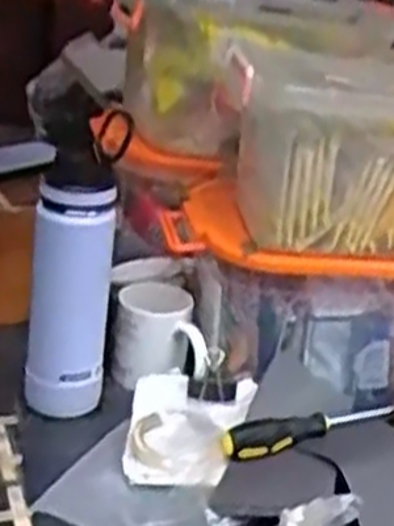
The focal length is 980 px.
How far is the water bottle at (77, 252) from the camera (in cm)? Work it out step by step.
Edges: (85, 122), (61, 419)
True size ≈ 29.2 cm
Apparent size = √((85 - 61)² + (419 - 122)²) = 298 px
Depth = focal length × true size / apparent size = 980 × 29.2 / 298 = 96.0 cm
